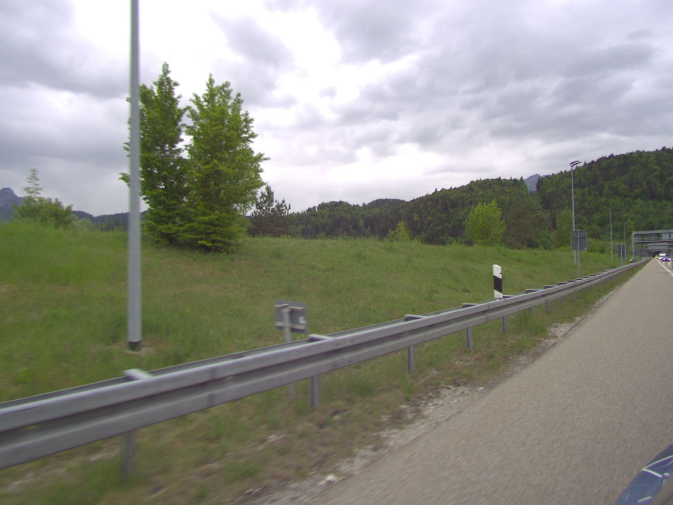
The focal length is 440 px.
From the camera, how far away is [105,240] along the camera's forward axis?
45.2 ft

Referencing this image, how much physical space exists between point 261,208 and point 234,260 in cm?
1544

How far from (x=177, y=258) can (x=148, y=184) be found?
117 inches

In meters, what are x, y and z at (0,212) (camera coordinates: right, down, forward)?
(-11.34, -1.30, 14.09)

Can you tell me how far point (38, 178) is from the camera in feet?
53.9

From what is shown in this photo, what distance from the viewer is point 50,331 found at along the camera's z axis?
20.5 ft

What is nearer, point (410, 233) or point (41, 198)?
point (41, 198)

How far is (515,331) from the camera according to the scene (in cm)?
913

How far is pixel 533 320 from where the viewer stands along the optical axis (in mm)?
9520

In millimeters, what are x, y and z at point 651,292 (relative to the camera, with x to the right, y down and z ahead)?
(12277, 1524, 18410)

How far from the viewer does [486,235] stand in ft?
189

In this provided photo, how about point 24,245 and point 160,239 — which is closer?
point 24,245

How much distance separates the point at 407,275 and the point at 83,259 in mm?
11677

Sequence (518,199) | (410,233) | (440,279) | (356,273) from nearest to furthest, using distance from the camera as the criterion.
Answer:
(356,273) < (440,279) < (410,233) < (518,199)

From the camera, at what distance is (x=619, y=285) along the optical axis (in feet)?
75.3

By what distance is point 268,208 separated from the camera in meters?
30.0

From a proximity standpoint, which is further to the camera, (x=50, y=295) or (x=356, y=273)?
(x=356, y=273)

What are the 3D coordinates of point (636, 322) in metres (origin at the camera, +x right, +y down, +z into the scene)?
(6.55, 1.48, 10.29)

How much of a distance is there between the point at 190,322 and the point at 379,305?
224 inches

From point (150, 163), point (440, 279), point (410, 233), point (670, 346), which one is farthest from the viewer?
point (410, 233)

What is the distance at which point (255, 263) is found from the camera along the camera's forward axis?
48.1 ft

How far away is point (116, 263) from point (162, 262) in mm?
1550

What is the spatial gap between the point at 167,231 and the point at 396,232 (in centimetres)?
2367
